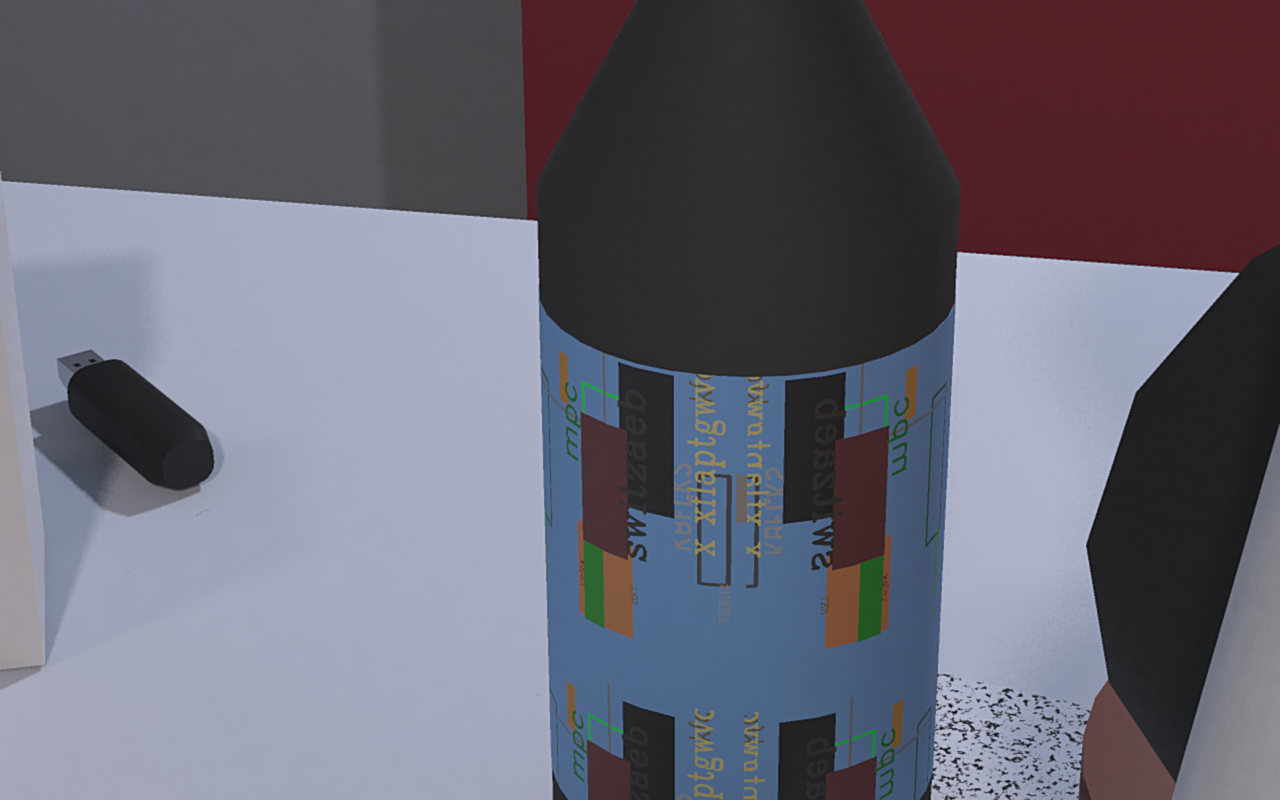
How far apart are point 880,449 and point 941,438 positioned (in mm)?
17

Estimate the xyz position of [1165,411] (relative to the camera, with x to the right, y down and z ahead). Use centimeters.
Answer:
(3.9, 0.1, 20.2)

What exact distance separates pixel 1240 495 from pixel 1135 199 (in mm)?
1896

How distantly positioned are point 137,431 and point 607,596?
17.8 centimetres

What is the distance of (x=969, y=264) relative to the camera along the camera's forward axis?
0.637m

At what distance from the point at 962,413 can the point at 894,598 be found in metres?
0.182

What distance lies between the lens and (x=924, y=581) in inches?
15.55

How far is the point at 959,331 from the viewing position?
0.603 m

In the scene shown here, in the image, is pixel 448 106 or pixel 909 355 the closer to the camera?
pixel 909 355

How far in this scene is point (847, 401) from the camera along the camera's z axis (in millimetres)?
369

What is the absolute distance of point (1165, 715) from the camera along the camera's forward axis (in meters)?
0.202

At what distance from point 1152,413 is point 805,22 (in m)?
0.165

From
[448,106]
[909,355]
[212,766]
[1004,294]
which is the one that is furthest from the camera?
[448,106]

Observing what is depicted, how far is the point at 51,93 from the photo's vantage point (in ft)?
8.438

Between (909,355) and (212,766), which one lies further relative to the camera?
(212,766)

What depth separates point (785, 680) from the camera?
38.6 cm

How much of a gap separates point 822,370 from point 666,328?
22 millimetres

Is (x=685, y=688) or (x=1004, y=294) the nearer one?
(x=685, y=688)

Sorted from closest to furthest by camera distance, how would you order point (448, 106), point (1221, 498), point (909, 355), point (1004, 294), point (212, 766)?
1. point (1221, 498)
2. point (909, 355)
3. point (212, 766)
4. point (1004, 294)
5. point (448, 106)

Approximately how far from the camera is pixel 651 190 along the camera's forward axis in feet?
1.184

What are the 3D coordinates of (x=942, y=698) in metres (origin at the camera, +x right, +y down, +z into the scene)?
(0.052, 0.052, 0.467)

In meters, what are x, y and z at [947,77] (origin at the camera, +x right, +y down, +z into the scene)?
(0.232, -0.244, 2.038)

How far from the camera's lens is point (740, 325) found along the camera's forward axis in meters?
0.361
